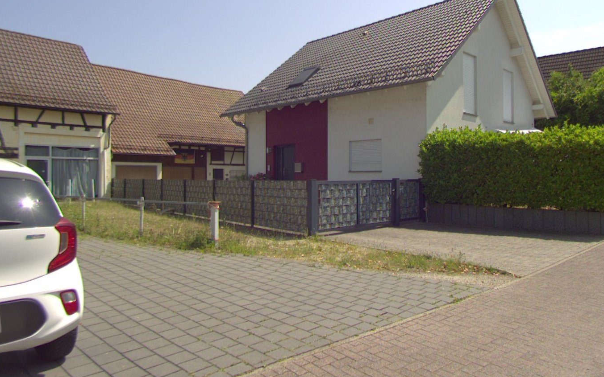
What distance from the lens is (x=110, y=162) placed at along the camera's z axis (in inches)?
948

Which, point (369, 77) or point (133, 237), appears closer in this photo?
point (133, 237)

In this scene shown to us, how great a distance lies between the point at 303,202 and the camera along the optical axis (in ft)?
34.9

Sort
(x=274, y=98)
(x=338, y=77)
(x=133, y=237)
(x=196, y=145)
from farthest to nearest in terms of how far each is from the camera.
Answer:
(x=196, y=145), (x=274, y=98), (x=338, y=77), (x=133, y=237)

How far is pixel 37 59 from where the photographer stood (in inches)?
898

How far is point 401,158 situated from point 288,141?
5597 millimetres

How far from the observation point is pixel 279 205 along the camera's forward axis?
11.5m

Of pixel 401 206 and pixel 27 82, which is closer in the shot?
pixel 401 206

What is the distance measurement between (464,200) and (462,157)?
126 centimetres

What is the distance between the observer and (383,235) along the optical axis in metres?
10.6

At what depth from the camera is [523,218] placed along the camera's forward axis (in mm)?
12439

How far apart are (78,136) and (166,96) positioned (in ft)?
32.7

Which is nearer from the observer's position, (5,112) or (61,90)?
(5,112)

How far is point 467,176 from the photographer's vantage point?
1253cm

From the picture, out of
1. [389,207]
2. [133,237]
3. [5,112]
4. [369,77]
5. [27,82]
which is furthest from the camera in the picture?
[27,82]

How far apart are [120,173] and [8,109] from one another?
20.0 ft

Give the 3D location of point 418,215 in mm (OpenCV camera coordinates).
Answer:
(3587, 774, 13505)

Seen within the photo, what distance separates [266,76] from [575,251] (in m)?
17.3

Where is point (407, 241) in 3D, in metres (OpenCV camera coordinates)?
(2.30, 1.12, 9.63)

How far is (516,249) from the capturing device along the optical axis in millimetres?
8421

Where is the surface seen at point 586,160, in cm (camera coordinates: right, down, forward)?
(683, -64, 1043)

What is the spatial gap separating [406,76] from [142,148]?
1679 cm

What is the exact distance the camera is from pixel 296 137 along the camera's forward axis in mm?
18157
